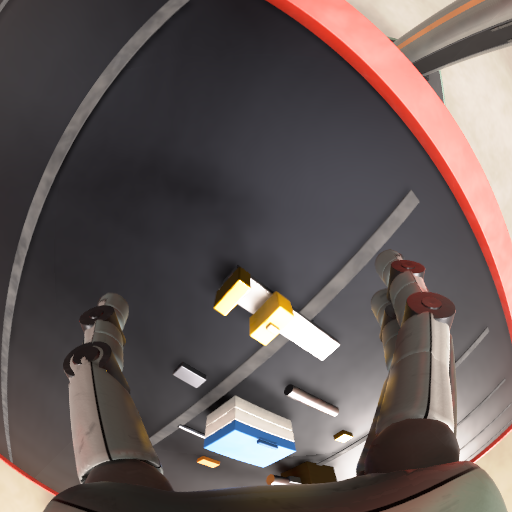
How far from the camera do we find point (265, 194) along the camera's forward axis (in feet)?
0.974

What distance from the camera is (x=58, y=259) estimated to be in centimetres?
31.0

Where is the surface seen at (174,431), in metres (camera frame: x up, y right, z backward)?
(-0.377, -0.175, -0.443)

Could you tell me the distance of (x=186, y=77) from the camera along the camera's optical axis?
245 mm

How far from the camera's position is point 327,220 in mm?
310

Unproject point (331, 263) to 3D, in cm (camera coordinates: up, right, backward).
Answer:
(-1.0, 10.0, -32.9)

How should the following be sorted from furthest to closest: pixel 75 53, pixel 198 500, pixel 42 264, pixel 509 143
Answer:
pixel 509 143, pixel 42 264, pixel 75 53, pixel 198 500

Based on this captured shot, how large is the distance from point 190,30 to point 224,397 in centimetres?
55.9

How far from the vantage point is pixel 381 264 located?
115 mm

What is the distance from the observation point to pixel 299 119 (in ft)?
0.882

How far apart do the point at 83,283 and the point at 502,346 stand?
3.147 ft

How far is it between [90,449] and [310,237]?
0.306 meters

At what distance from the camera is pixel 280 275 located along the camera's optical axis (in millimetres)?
332

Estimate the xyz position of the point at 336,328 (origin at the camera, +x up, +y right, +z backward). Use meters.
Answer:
(-0.110, 0.122, -0.365)

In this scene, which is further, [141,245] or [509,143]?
[509,143]

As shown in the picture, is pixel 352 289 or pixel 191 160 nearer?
pixel 191 160

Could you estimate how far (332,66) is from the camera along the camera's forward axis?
9.67 inches

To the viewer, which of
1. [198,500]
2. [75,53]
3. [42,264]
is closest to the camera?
[198,500]

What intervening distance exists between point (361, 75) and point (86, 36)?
37.9cm

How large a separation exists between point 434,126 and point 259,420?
20.57 inches

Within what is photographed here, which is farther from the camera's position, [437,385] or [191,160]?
[191,160]

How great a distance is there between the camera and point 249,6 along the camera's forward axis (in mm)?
213

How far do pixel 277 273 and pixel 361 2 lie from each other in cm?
152.0
